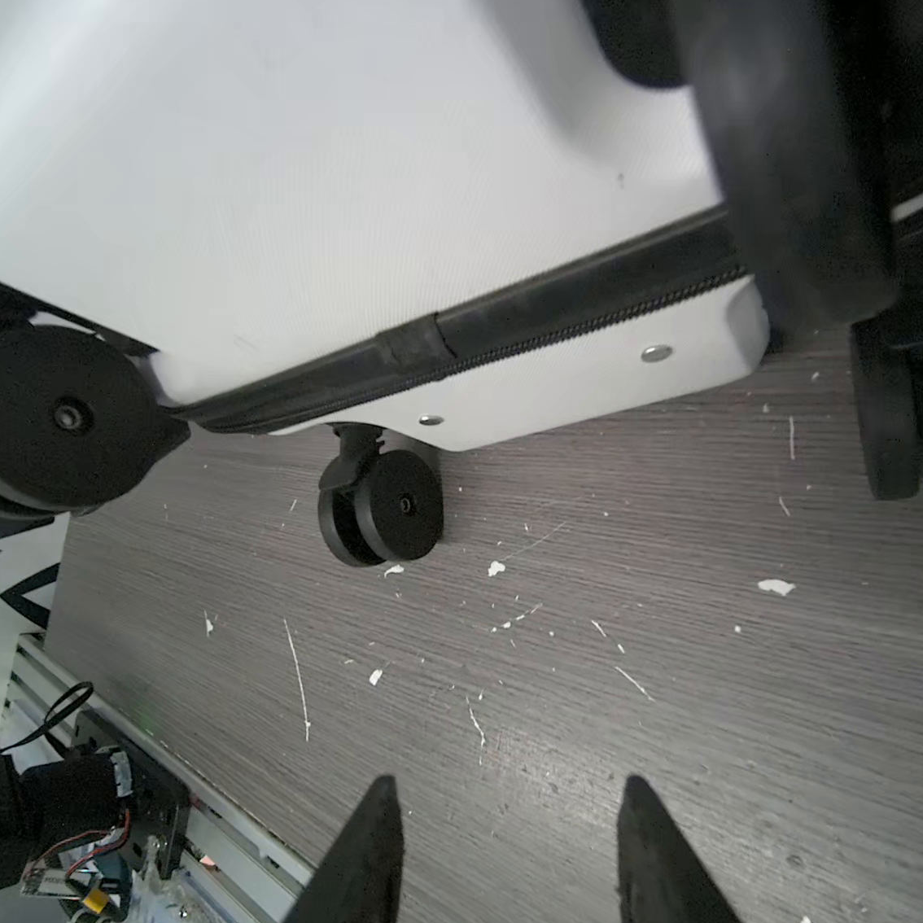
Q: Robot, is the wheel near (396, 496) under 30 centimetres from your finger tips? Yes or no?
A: yes
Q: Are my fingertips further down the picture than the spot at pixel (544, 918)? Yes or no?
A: no
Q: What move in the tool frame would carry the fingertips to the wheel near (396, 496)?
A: left 6.2 centimetres, down 4.7 centimetres, forward 19.6 centimetres
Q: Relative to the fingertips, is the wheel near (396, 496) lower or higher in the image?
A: higher
